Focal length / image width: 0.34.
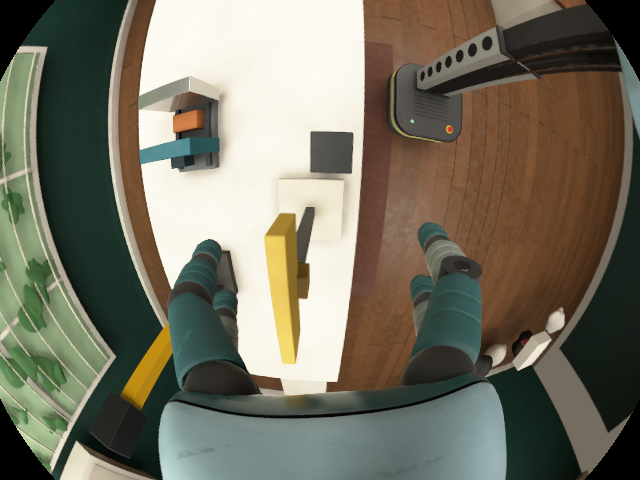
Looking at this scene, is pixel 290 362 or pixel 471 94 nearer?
pixel 290 362

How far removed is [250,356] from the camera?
953mm

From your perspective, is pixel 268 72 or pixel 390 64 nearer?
pixel 268 72

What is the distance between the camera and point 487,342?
209.0 cm

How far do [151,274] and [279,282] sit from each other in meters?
2.390

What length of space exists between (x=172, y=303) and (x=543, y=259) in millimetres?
3064

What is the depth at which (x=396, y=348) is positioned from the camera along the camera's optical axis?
2052 millimetres

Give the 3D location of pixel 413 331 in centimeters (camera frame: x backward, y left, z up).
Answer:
(-193.3, -96.1, -94.0)

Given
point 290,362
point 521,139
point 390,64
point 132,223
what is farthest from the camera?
point 132,223

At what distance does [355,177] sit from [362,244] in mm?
993

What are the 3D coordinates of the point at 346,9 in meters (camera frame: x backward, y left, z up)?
(-0.360, -0.076, 0.665)

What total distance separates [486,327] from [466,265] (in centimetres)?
295.7

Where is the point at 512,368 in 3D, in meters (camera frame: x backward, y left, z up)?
(-2.404, -3.697, -2.468)

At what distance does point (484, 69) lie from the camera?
1.395ft

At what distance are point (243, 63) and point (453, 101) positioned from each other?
1.113 metres

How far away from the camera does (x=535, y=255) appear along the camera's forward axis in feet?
4.997

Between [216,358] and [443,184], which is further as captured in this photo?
[443,184]

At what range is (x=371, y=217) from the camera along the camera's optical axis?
1444 mm

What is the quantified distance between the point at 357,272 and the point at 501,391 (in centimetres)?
370.9

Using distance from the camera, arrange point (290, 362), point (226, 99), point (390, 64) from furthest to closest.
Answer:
1. point (390, 64)
2. point (226, 99)
3. point (290, 362)

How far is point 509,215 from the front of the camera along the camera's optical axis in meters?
1.376

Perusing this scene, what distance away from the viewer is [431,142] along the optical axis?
47.82 inches

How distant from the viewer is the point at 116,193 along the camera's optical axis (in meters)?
1.330
